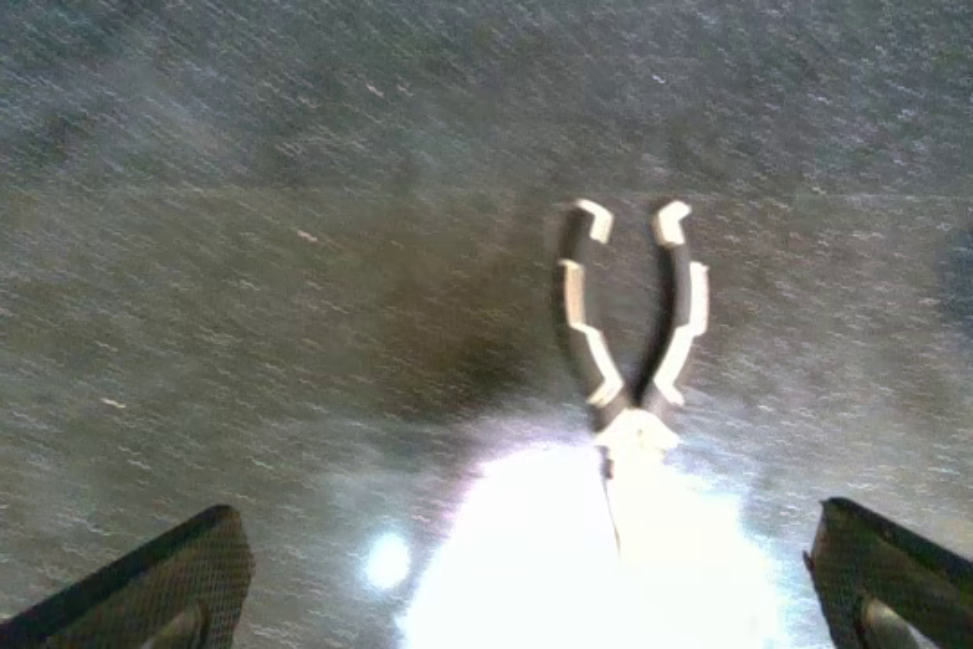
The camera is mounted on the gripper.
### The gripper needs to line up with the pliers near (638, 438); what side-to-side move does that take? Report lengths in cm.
Right by 4.3 cm.

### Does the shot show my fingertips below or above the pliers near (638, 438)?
Below.

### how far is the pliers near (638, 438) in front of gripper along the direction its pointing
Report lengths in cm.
Roughly 13.1 cm.

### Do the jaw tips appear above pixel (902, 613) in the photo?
Yes.

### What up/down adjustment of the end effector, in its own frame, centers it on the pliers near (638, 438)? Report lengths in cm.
Down by 7.7 cm.

